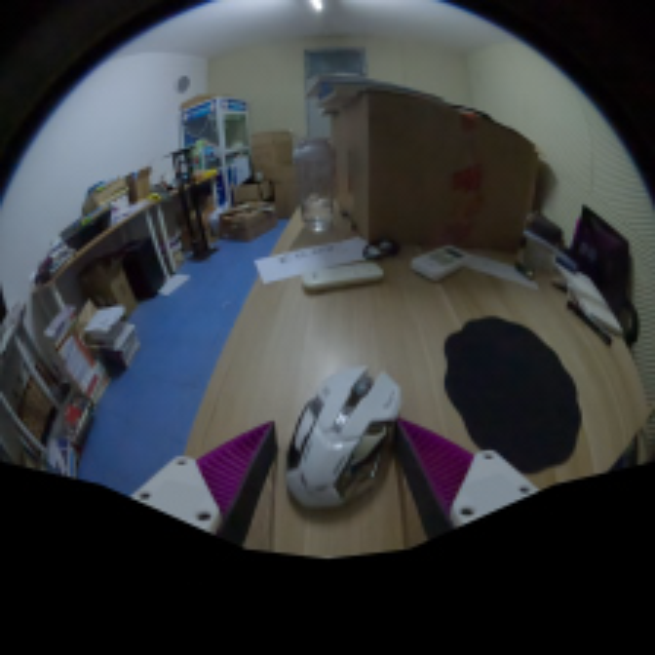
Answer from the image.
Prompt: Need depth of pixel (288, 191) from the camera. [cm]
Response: about 274.8 centimeters

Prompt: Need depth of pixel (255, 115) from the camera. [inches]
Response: about 100.9 inches

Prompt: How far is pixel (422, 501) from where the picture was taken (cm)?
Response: about 8.3 centimeters

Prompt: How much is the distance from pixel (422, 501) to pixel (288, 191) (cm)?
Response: about 320.2 centimeters

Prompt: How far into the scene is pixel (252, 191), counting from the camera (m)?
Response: about 2.594 meters

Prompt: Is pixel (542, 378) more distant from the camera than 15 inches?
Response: no

